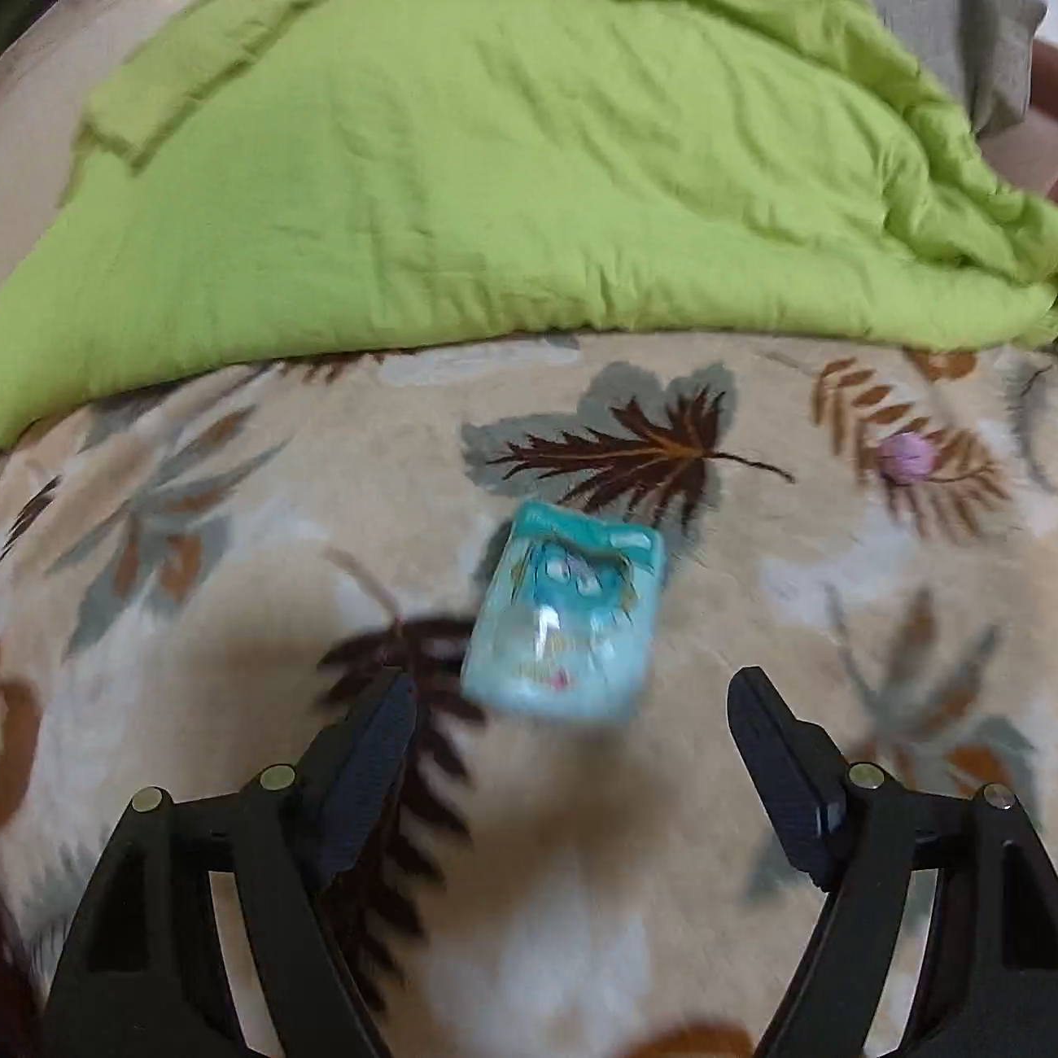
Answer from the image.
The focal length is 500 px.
width (the teal wrapper) ... 2.2 in
farther object (the leaf-patterned blanket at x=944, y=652 | the small crumpled purple scrap) ... The small crumpled purple scrap
spatial distance the teal wrapper at x=566, y=623 to the small crumpled purple scrap at x=905, y=456 ... 7.7 in
